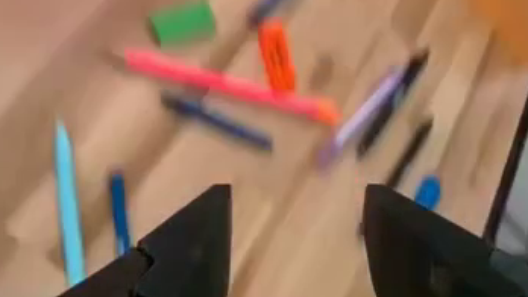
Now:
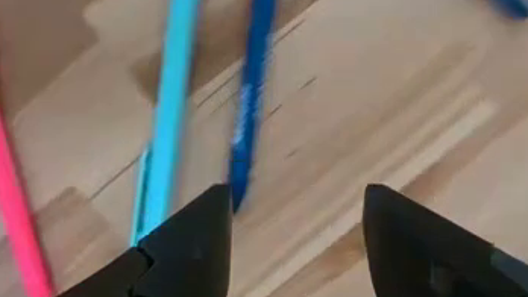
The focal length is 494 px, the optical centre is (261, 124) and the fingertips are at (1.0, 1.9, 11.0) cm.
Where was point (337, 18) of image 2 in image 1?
[163, 182]
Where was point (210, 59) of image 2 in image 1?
[93, 230]
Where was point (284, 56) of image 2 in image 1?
[137, 214]
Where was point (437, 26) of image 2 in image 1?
[222, 168]
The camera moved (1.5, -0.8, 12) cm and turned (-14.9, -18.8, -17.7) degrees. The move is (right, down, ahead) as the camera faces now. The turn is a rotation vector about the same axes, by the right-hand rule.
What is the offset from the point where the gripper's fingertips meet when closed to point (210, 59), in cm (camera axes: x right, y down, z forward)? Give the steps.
In image 1: (93, 230)
Lens distortion: small
Without the rotation = (93, 230) rotated by (14.9, 18.8, 17.7) degrees = (257, 71)
Disparity in x = 257 − 210 = 47 px
Pixels from centre = 257 − 261 = -4 px
Depth = (focal length × move right − pixels from centre × move ahead) ÷ disparity = (494 × 1.5 − (-4) × 12) ÷ 47 = (741 − (-48)) ÷ 47 = 789 ÷ 47 = 16.8 cm
Right of the camera = (x − centre x) × depth ÷ focal length = (210 − 261) × 16.8 ÷ 494 = -1.7 cm
Down from the camera = (y − centre y) × depth ÷ focal length = (59 − 124) × 16.8 ÷ 494 = -2.2 cm
From the fingertips = (right, down, depth) − fingertips = (-1.7, -2.2, 16.8) − (1.0, 1.9, 11.0) = (-2.7, -4.1, 5.8) cm
Would the fingertips close on that exact spot? no
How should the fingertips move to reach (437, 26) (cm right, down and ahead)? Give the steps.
In image 1: (222, 168)
Lens distortion: small
Without the rotation = (222, 168) rotated by (14.9, 18.8, 17.7) degrees = (394, 50)
Disparity in x = 394 − 437 = -43 px
Pixels from centre = 394 − 261 = 133 px
Depth = (focal length × move right − pixels from centre × move ahead) ÷ disparity = (494 × 1.5 − 133 × 12) ÷ (-43) = (741 − 1596) ÷ (-43) = -855 ÷ (-43) = 19.9 cm
Right of the camera = (x − centre x) × depth ÷ focal length = (437 − 261) × 19.9 ÷ 494 = 7.1 cm
Down from the camera = (y − centre y) × depth ÷ focal length = (26 − 124) × 19.9 ÷ 494 = -3.9 cm
From the fingertips = (right, down, depth) − fingertips = (7.1, -3.9, 19.9) − (1.0, 1.9, 11.0) = (6.1, -5.8, 8.9) cm
Would the fingertips close on that exact spot? no
